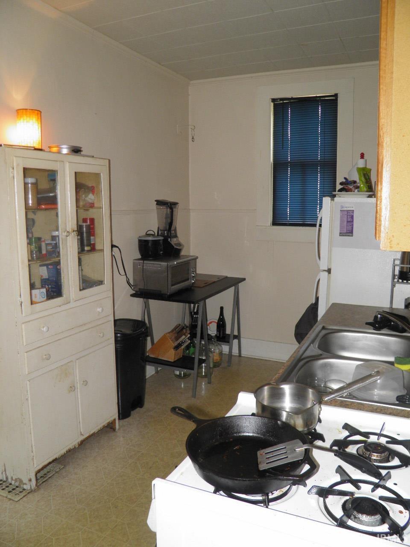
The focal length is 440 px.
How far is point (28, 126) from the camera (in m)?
2.210
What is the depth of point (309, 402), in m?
1.107
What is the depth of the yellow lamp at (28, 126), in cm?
227.5
